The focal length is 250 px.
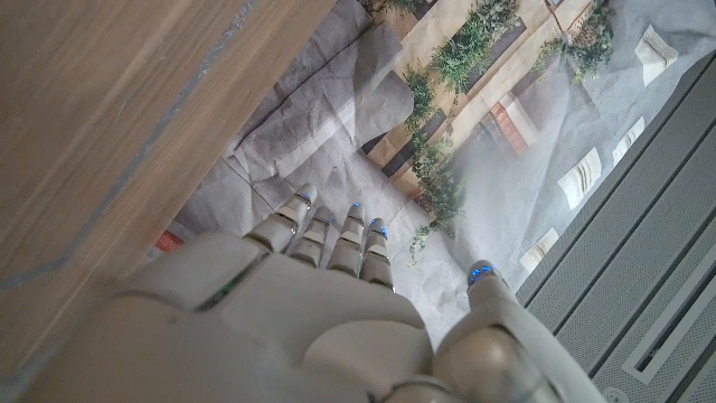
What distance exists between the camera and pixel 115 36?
175 mm

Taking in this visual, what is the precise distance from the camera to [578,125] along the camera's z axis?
66.3 centimetres

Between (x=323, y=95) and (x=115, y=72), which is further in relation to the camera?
(x=323, y=95)

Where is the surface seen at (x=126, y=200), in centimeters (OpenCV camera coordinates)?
(-30.8, -1.2, 32.8)

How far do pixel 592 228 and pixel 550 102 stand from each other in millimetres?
1141

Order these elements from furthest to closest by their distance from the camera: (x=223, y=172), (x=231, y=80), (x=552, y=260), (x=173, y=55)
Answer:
(x=552, y=260)
(x=223, y=172)
(x=231, y=80)
(x=173, y=55)

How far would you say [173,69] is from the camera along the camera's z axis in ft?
0.806

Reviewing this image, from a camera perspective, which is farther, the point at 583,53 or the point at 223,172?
the point at 583,53

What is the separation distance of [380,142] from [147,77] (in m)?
0.449

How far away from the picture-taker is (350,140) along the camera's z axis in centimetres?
59.9

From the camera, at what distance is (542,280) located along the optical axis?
55.75 inches

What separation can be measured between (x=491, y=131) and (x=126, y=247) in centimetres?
78.8

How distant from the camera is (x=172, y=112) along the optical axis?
0.289 m

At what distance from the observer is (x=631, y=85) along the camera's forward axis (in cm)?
66.5

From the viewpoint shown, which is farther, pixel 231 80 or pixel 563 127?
pixel 563 127

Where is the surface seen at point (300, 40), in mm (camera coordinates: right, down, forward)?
(-120, -304, 485)

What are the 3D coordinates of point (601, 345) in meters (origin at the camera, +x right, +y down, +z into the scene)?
(1.018, 0.530, 1.068)

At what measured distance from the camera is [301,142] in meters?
0.553

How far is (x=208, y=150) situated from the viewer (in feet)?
1.477

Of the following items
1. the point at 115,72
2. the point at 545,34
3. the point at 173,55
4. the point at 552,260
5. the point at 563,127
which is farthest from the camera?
the point at 552,260

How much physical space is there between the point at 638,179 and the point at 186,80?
1.997m

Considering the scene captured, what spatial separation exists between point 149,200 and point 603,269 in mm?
1750

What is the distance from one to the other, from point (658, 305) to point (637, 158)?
0.833 m
